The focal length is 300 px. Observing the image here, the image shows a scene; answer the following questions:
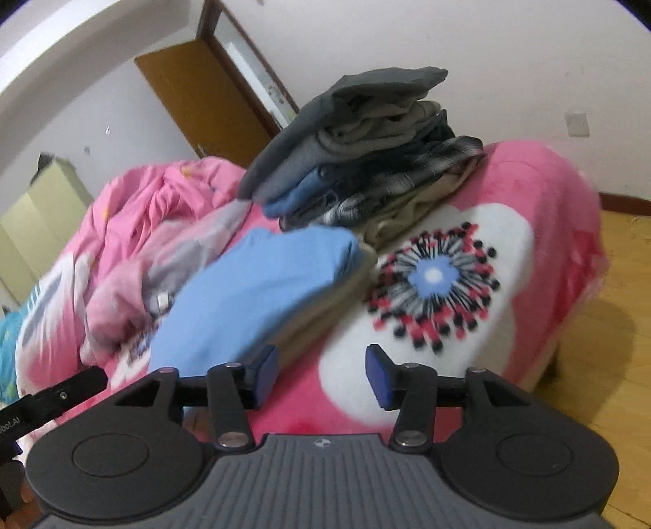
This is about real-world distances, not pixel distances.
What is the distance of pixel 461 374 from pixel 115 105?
3045 millimetres

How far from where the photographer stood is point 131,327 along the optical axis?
0.662 m

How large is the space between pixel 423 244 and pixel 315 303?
124mm

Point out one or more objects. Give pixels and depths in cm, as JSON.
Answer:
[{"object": "large printed flower", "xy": [433, 285], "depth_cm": 24.2}, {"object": "brown door", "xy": [203, 94], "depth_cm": 207.0}]

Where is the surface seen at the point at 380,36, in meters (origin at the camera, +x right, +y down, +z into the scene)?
(0.242, -1.026, 0.967)

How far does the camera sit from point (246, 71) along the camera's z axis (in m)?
2.382

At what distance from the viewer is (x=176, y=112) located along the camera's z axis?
6.246 feet

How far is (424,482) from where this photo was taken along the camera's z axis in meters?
0.043

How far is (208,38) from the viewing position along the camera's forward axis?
6.664 ft

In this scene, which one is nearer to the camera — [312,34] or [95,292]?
[95,292]

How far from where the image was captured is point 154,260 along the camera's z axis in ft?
2.238

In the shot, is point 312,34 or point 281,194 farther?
point 312,34

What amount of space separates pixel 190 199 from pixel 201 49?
7.208 ft

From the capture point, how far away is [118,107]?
1919 mm

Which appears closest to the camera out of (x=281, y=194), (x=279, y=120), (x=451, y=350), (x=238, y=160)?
(x=451, y=350)

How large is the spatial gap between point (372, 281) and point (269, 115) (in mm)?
2770

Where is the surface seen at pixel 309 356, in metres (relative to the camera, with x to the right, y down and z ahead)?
(-0.012, 0.064, 0.247)

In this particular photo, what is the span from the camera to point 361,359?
0.223 metres
